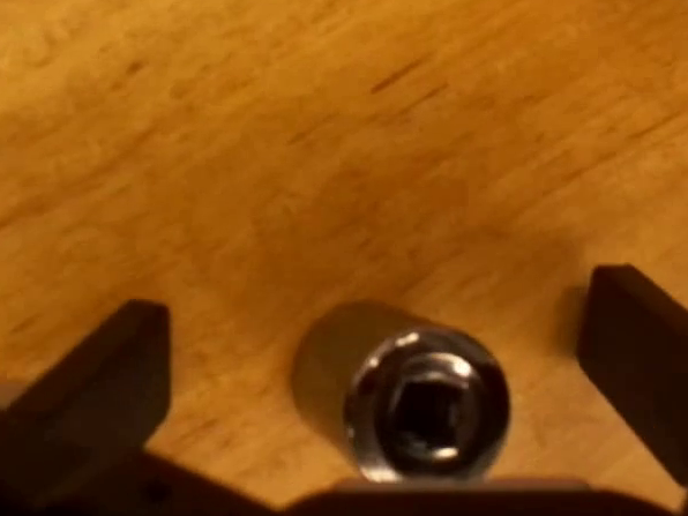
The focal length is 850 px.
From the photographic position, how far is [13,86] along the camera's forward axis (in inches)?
4.98

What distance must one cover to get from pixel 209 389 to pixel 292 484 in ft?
0.074

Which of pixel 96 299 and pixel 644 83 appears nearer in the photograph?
pixel 96 299

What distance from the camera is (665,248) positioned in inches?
6.65

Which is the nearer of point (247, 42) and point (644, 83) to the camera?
point (247, 42)

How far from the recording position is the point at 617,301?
158 mm

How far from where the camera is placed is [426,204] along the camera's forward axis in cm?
15.2

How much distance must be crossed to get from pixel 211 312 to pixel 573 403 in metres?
0.070

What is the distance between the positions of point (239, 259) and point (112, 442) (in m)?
0.054

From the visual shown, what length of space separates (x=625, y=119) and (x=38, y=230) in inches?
4.22

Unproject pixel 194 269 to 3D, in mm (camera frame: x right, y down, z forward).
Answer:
(-25, 2, 140)

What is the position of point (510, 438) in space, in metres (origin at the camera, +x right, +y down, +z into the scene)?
(0.029, 0.032, 0.162)

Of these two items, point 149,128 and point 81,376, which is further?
point 149,128

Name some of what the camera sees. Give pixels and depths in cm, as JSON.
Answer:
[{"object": "metal socket", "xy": [394, 387], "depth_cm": 12.8}]

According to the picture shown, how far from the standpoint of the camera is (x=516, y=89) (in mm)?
156

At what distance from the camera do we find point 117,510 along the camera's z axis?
92 mm

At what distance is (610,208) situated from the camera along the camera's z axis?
0.164 m

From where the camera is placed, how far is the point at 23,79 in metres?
0.127
